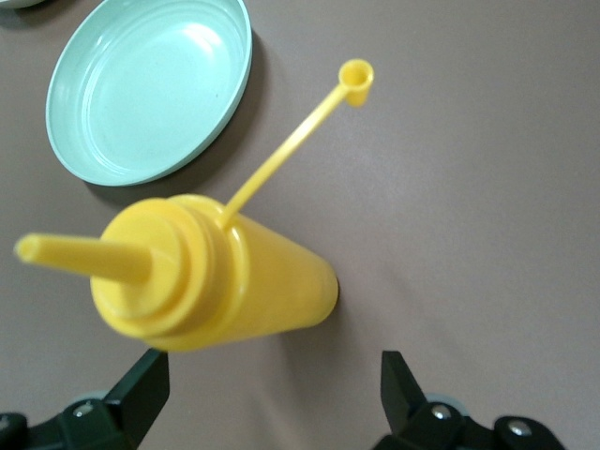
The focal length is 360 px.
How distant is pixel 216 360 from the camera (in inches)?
9.57

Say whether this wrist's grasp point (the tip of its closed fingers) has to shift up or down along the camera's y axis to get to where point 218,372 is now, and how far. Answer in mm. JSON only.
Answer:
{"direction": "down", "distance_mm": 38}

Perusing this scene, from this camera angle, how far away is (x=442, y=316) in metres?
0.208

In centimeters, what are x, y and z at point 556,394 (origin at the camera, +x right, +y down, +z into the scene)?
(13.0, 8.6, 18.4)

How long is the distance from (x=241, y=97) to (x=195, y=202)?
18.1 cm

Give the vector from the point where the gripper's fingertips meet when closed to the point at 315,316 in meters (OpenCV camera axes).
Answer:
(0.018, -0.011, 0.034)

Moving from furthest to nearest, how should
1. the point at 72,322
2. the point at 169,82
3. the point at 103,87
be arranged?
1. the point at 103,87
2. the point at 169,82
3. the point at 72,322

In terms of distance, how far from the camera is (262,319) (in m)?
0.123

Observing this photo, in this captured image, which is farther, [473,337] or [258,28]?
[258,28]

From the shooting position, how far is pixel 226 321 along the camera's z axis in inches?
3.96

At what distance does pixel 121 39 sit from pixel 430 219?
0.323 m

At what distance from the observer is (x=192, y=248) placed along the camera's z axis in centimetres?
9.4

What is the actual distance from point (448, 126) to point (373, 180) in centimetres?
5.9

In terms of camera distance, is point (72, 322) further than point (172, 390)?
Yes

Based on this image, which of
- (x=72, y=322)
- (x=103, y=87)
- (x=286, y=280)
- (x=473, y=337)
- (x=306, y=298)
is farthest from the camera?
(x=103, y=87)

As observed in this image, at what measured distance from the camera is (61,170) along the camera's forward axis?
1.093 feet

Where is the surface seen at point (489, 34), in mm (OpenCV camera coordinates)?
(125, -129, 240)

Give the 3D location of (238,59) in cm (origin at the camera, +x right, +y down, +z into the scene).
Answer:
(-5.1, -13.3, 28.7)

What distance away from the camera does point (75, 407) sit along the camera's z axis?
10.3cm

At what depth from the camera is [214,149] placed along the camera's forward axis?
28.5cm

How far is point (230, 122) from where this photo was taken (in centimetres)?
28.6

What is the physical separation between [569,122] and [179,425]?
0.310 m

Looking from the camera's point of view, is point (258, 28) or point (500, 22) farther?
point (258, 28)

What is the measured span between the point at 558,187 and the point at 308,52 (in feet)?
0.643

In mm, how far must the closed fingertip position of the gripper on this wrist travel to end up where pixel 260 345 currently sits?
77

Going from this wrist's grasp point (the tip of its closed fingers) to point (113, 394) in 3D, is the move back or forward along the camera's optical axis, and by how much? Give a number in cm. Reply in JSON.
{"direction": "back", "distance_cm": 4.9}

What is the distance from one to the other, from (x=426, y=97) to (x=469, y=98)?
27 mm
